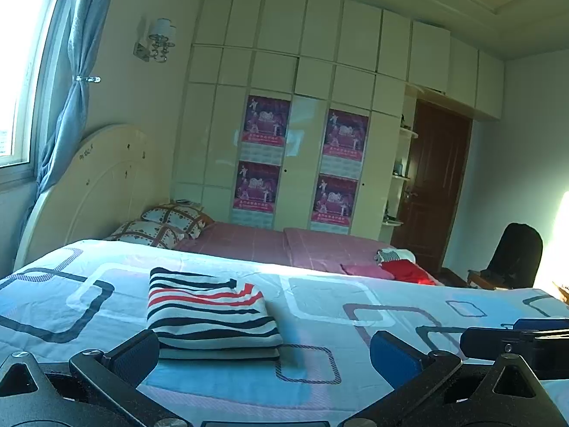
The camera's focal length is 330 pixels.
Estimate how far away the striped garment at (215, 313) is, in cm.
60.5
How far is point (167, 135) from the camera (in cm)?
263.7
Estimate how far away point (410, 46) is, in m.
2.598
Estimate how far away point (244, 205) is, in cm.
315.6
